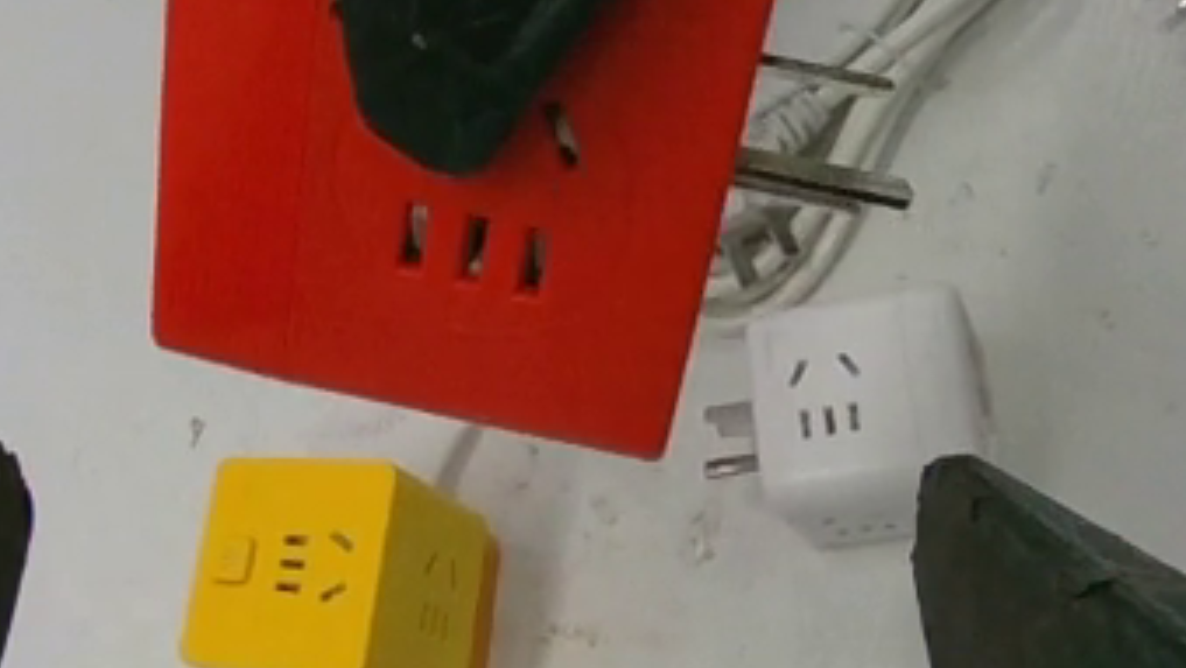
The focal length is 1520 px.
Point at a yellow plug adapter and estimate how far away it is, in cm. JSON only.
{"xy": [334, 606], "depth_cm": 39.5}
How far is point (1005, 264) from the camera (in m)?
0.45
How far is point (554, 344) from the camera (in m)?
0.16
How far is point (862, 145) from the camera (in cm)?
46.1
